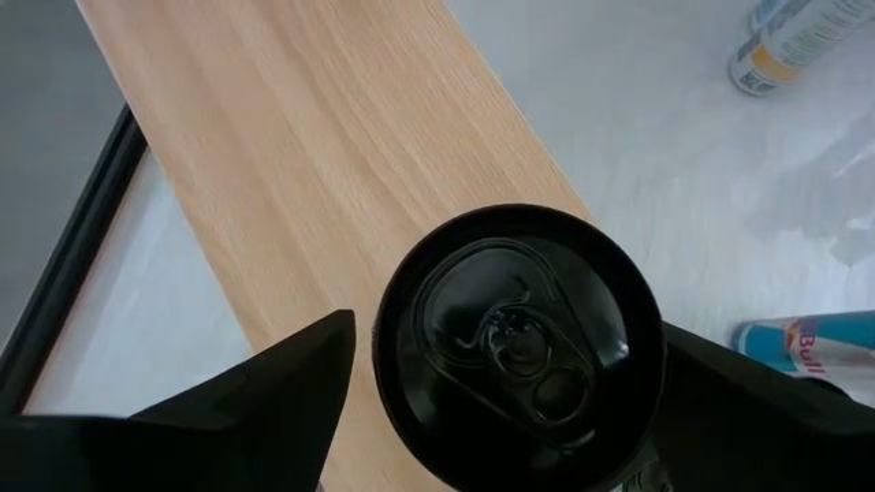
> Could you tell me how far to the left or right the black-topped can at (520, 340) is from the fingers? Use a full sentence.
The off-center distance of the black-topped can at (520, 340) from the gripper centerline is 6 millimeters to the right.
